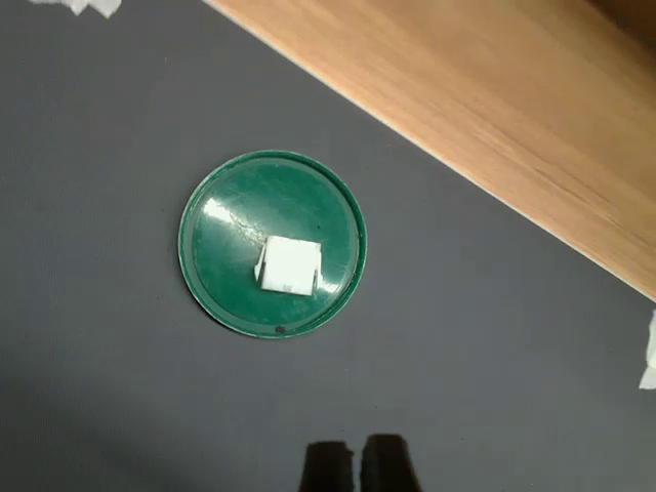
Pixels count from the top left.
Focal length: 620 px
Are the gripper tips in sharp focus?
No, the dark gripper tips at the bottom edge look blurry.

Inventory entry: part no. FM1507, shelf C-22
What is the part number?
The part number is FM1507.

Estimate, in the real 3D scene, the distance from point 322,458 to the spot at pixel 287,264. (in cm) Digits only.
18.5

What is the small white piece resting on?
The small white piece is resting on the round green lid or dish.

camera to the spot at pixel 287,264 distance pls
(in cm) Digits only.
28.3

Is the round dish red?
No, the round dish is green.

